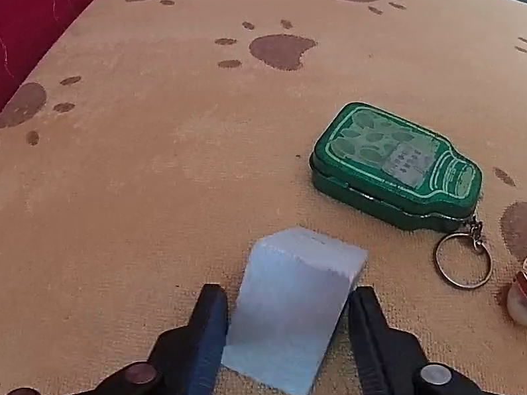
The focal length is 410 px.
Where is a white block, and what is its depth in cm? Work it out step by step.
Pixel: (301, 274)
Edges: (240, 286), (335, 326)
Size in pixels = √((335 - 240)² + (326 - 286)²) = 103 px
Real size ≈ 3.0 cm
Depth = focal length · real size / size in pixels = 410 · 3.0 / 103 = 11.9 cm
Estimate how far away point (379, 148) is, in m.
0.156
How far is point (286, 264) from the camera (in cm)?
11.4
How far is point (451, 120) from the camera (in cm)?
20.0
